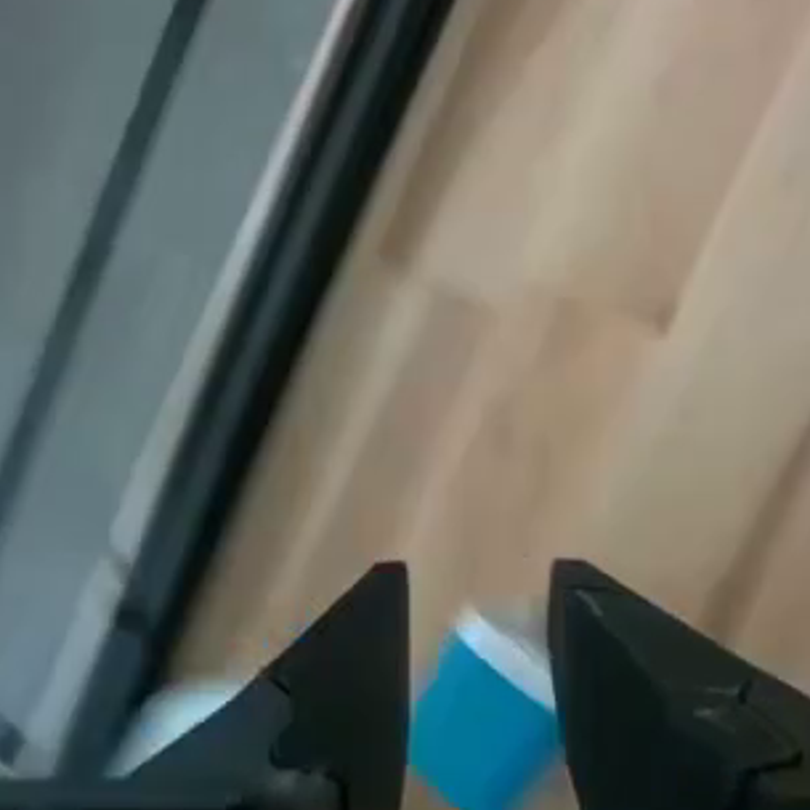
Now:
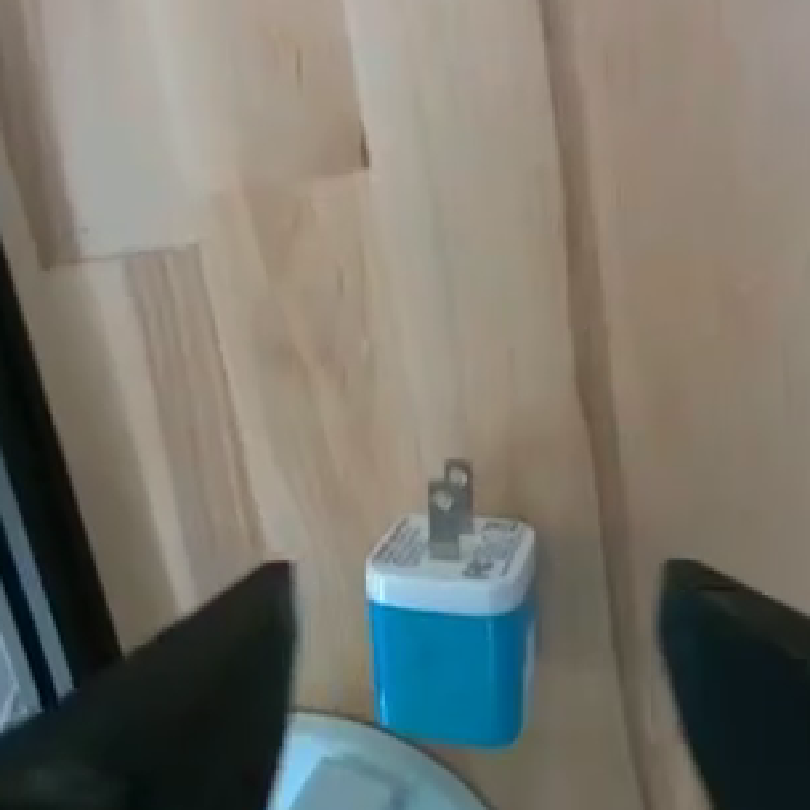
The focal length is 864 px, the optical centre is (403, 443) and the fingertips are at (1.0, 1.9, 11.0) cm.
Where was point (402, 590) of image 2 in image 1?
[488, 641]
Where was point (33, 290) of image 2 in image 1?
[360, 268]
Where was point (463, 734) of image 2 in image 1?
[455, 792]
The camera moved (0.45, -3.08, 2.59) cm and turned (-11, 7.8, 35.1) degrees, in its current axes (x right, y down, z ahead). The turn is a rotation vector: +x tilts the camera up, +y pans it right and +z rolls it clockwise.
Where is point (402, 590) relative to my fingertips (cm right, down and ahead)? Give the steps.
Match in image 1: (488, 641)
Lens distortion: small
With the camera's turn undone = (488, 641) rotated by (11, -7.8, -35.1) degrees = (423, 433)
Shift in y = 433 − 590 = -157 px
Pixels from centre = 433 − 443 = -10 px
Depth = (focal length × move down − pixels from centre × move ahead) ÷ shift = (864 × (-3.08) − (-10) × 2.59) ÷ (-157) = (-2661.12 − (-25.9)) ÷ (-157) = -2635.22 ÷ (-157) = 16.8 cm
Right of the camera = (x − centre x) × depth ÷ focal length = (402 − 403) × 16.8 ÷ 864 = 0.0 cm
Down from the camera = (y − centre y) × depth ÷ focal length = (590 − 443) × 16.8 ÷ 864 = 2.9 cm
Offset = (right, down, depth) − fingertips = (0.0, 2.9, 16.8) − (1.0, 1.9, 11.0) = (-1.0, 1.0, 5.8) cm
If I closed now, would that point be between the fingertips? no
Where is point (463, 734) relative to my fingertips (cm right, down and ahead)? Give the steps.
Match in image 1: (455, 792)
Lens distortion: small
With the camera's turn undone = (455, 792) rotated by (11, -7.8, -35.1) degrees = (476, 565)
Shift in y = 565 − 734 = -169 px
Pixels from centre = 565 − 443 = 122 px
Depth = (focal length × move down − pixels from centre × move ahead) ÷ shift = (864 × (-3.08) − 122 × 2.59) ÷ (-169) = (-2661.12 − 315.98) ÷ (-169) = -2977.1 ÷ (-169) = 17.6 cm
Right of the camera = (x − centre x) × depth ÷ focal length = (463 − 403) × 17.6 ÷ 864 = 1.2 cm
Down from the camera = (y − centre y) × depth ÷ focal length = (734 − 443) × 17.6 ÷ 864 = 5.9 cm
Offset = (right, down, depth) − fingertips = (1.2, 5.9, 17.6) − (1.0, 1.9, 11.0) = (0.2, 4.0, 6.6) cm
If I closed now, would that point be between the fingertips? no
